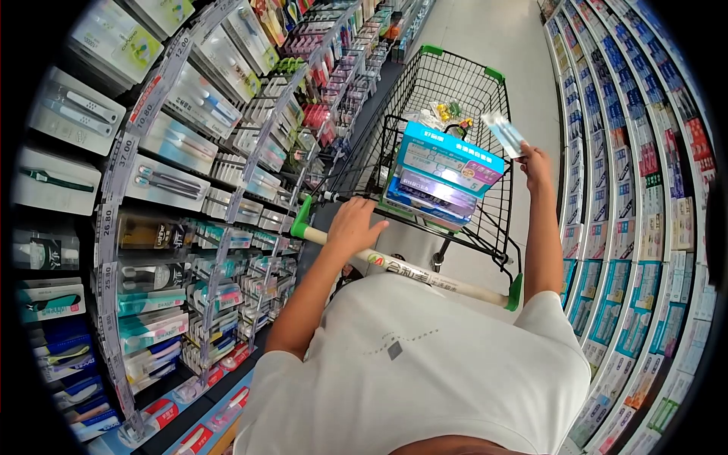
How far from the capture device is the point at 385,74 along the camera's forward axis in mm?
1351

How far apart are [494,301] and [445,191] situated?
0.897 feet

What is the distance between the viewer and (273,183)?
25.50 inches

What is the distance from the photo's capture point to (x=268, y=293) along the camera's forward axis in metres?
0.84

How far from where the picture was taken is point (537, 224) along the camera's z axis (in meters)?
0.38

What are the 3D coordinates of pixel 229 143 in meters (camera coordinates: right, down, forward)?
(-0.373, -0.236, 0.509)

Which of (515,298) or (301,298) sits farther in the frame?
(515,298)

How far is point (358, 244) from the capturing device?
41.1 centimetres

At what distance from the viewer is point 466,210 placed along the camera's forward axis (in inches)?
20.98

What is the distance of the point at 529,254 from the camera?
383 mm

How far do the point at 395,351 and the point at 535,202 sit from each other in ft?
1.31

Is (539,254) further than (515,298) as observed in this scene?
No

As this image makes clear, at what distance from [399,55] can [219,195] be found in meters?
1.47

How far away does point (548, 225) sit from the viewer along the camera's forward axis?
34.7cm

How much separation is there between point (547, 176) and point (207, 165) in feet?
2.32

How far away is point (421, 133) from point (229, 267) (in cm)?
59.1

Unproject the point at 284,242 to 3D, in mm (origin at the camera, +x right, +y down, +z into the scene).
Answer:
(-345, 42, 900)

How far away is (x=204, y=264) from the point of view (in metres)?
0.46

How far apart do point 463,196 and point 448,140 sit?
15.1cm

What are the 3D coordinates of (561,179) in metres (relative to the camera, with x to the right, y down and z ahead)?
(1.456, -0.395, 1.288)
